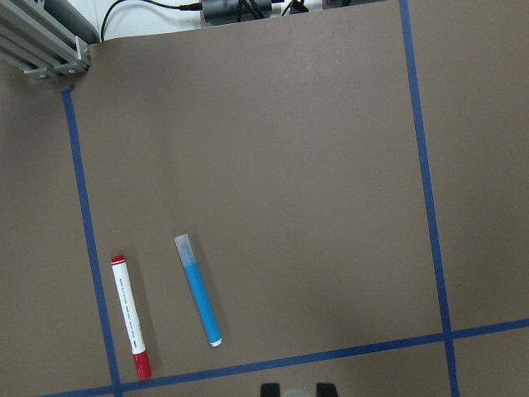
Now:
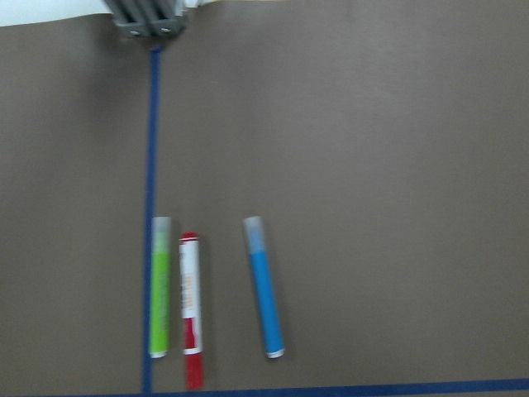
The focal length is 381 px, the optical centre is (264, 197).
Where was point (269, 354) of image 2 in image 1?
[211, 343]
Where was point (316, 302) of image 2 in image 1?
[246, 299]
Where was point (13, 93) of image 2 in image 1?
out of view
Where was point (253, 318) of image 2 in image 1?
[196, 317]
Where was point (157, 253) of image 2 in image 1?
[109, 271]
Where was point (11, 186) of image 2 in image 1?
out of view
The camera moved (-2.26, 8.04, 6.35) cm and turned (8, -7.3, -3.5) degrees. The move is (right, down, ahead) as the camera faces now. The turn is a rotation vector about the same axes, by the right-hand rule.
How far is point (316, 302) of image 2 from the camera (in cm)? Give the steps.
Match in image 1: (246, 299)
Lens distortion: small
With the camera's turn undone = (246, 299) rotated by (-8, 7.3, 3.5) degrees = (287, 359)
Disparity in y = 359 - 302 = 57 px
Pixels from centre = 359 - 197 = 162 px
Depth = (focal length * move down - pixels from centre * move ahead) / disparity = (381 * 8.04 - 162 * 6.35) / 57 = (3063.24 - 1028.7) / 57 = 2034.54 / 57 = 35.7 cm
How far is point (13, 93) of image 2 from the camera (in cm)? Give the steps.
Match in image 1: out of view, so can't triangulate
Depth by eye ≈ 39.6 cm
